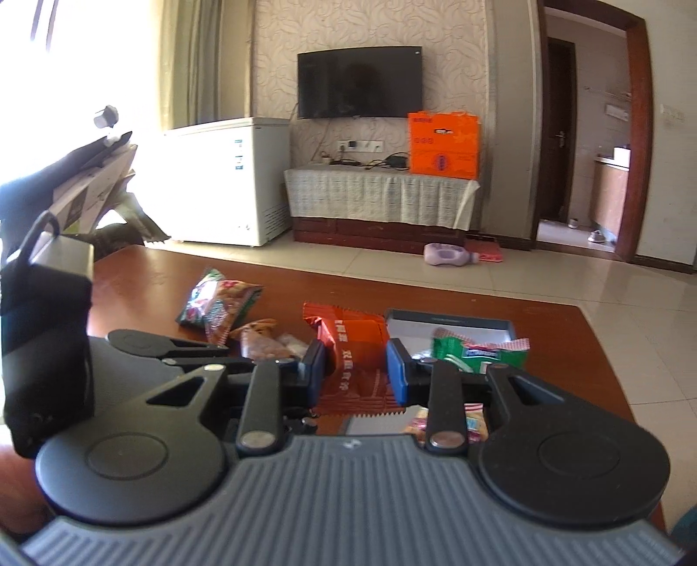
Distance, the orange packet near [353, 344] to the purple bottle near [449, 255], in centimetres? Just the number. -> 174.1
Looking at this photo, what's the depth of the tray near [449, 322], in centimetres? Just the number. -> 40.8
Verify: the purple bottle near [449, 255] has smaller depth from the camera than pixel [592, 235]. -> Yes
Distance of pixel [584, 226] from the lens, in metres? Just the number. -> 2.937
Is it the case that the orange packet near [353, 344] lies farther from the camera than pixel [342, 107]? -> No
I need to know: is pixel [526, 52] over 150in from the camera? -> No
